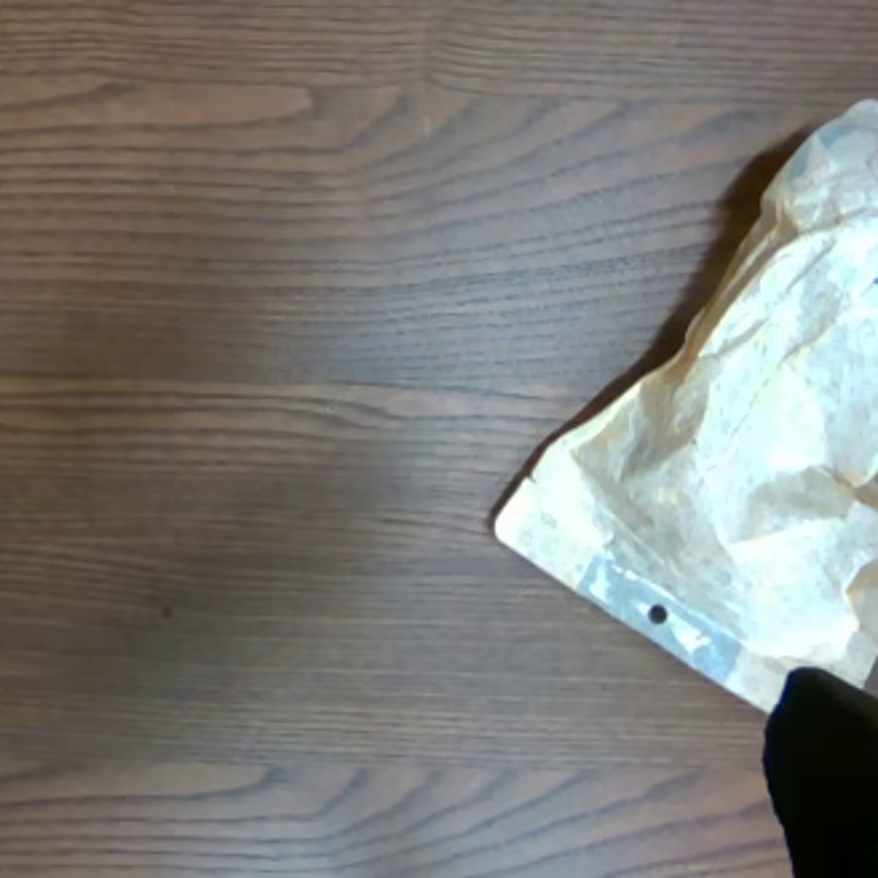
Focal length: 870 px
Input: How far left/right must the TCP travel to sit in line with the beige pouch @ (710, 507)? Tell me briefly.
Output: Best guess: 13.9 centimeters to the right.
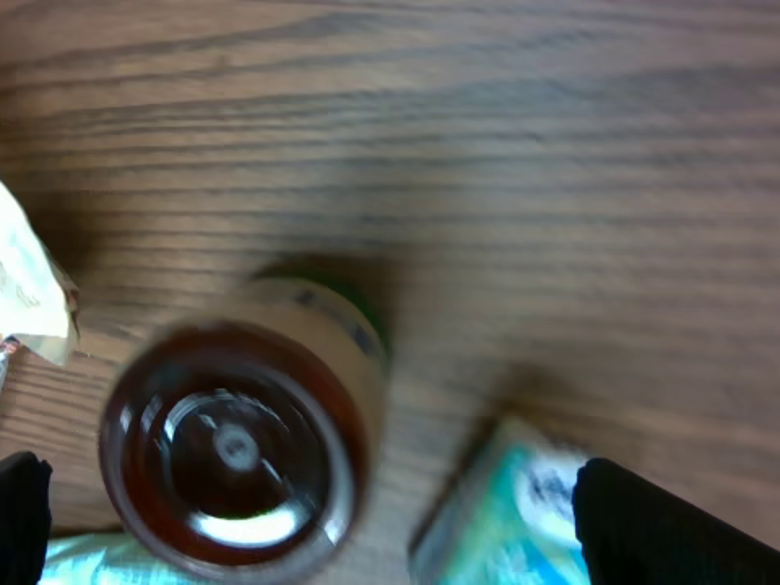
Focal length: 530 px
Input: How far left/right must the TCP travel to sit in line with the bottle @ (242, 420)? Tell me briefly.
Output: Best guess: 1.7 centimeters to the left.
